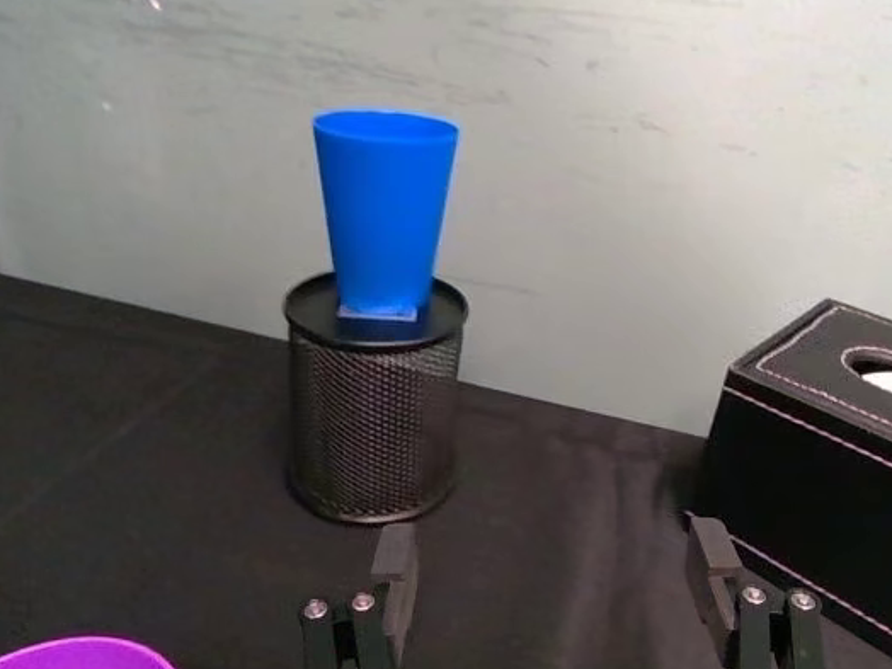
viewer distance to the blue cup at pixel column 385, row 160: 266 millimeters
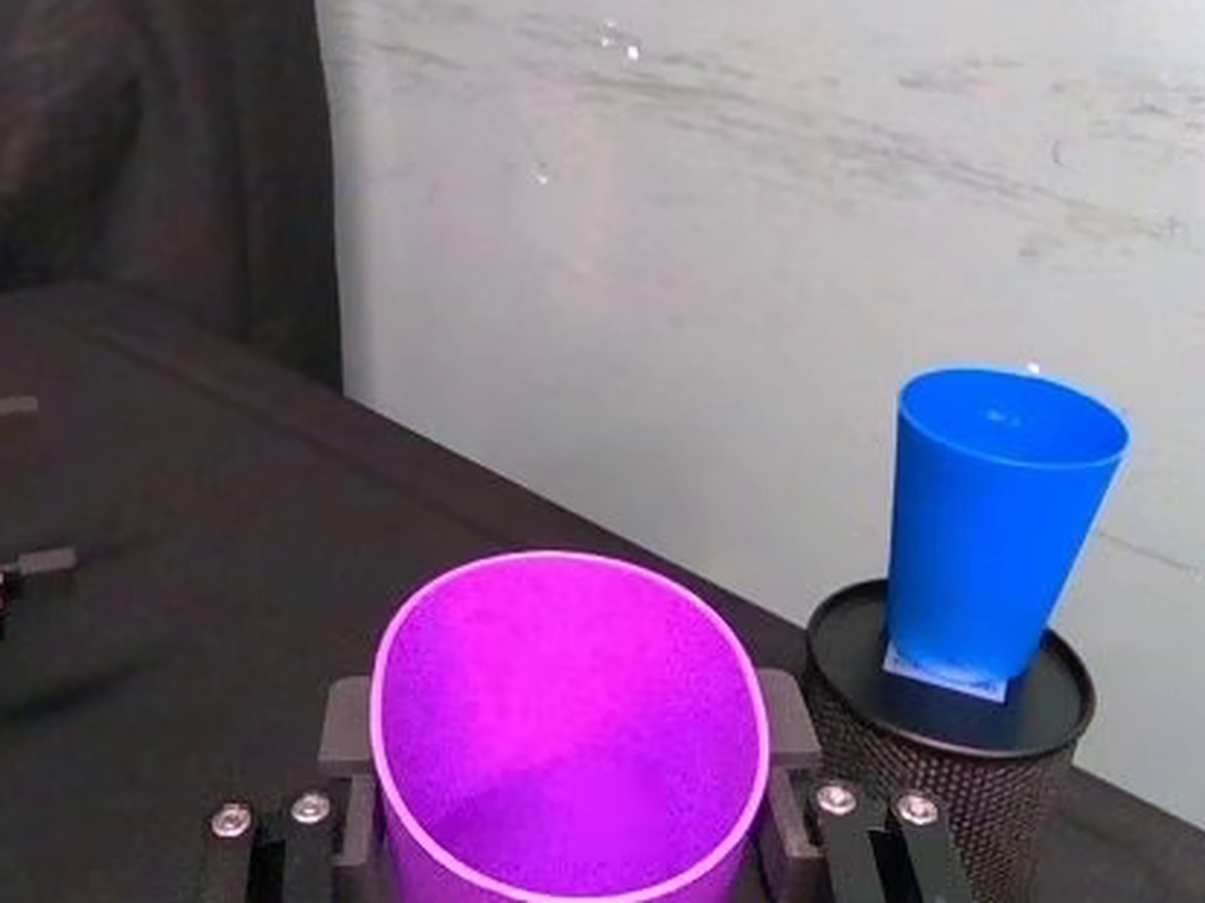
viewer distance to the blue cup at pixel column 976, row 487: 315 millimeters
